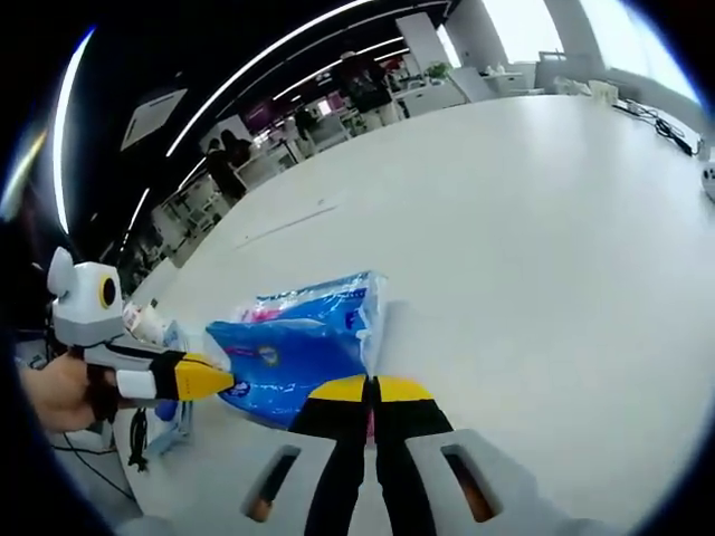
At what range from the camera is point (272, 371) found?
14.2 cm

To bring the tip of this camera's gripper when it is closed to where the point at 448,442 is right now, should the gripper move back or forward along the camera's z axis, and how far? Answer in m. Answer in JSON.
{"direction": "back", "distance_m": 0.073}

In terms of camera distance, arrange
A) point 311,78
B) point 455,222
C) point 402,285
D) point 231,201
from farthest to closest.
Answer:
point 231,201, point 311,78, point 455,222, point 402,285

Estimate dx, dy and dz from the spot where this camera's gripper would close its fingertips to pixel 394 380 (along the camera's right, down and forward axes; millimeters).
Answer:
(1, -5, -26)

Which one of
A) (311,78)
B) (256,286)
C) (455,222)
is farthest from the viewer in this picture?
(311,78)

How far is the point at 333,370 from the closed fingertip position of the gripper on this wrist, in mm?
32

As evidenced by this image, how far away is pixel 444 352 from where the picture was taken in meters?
0.139

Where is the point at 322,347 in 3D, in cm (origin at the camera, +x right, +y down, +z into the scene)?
(-2.6, 4.3, 12.9)

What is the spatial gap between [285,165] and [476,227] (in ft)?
11.289

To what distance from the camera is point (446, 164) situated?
32.6 centimetres

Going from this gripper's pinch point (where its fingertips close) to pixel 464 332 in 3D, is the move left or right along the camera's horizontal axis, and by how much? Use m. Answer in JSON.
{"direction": "right", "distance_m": 0.051}

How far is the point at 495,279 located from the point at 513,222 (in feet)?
0.234

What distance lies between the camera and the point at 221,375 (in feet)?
0.488

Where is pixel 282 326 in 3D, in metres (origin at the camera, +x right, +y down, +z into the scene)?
(-0.053, 0.034, 0.137)

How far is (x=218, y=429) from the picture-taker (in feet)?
0.512

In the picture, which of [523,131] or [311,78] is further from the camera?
[311,78]

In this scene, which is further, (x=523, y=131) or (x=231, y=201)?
(x=231, y=201)

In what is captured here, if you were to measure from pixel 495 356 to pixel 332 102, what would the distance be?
3.493 metres

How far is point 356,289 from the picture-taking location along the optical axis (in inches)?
5.98

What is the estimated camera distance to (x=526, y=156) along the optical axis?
0.834 ft

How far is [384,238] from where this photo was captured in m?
0.253

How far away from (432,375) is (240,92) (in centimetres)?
610.0

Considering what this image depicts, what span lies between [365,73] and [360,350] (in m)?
2.617

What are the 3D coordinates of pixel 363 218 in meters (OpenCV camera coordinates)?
(-0.006, -0.072, 0.306)

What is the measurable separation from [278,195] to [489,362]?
2.250 ft

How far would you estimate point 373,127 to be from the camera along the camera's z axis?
7.533ft

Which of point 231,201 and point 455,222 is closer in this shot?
point 455,222
